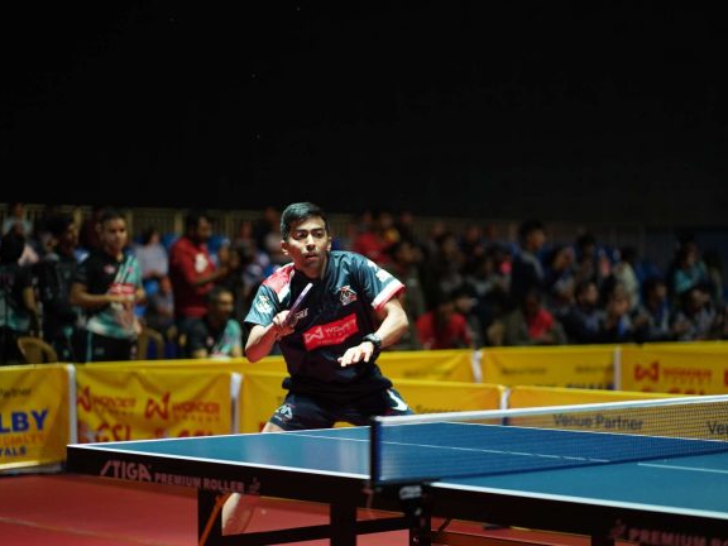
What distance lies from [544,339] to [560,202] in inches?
198

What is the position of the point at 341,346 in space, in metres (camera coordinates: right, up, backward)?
(-0.10, -0.33, -6.30)

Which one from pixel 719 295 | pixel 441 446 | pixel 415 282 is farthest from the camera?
pixel 719 295

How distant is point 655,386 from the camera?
12.5m

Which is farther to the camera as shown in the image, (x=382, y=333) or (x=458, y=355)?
(x=458, y=355)

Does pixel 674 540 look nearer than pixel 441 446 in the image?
Yes

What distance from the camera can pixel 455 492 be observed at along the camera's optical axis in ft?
13.2

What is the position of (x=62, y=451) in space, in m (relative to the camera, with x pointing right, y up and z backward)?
(-2.26, -1.34, -10.43)

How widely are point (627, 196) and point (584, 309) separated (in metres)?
5.28

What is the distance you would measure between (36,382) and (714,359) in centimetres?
570

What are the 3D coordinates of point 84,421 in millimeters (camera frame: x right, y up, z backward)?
(-2100, -1114, -10418)

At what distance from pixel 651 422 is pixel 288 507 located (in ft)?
8.23

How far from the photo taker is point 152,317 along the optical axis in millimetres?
12524

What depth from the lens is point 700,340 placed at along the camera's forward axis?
1576 cm

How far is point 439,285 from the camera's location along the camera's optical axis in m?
14.1

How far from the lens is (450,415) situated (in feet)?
14.3

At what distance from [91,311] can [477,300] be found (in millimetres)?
4816

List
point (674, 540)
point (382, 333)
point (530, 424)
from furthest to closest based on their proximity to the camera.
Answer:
point (530, 424), point (382, 333), point (674, 540)

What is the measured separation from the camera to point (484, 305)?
14446 mm

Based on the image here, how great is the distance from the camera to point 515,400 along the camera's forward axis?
27.6 ft

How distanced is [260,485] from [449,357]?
702cm

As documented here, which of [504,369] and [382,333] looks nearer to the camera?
[382,333]

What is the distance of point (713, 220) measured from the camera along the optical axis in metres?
20.2
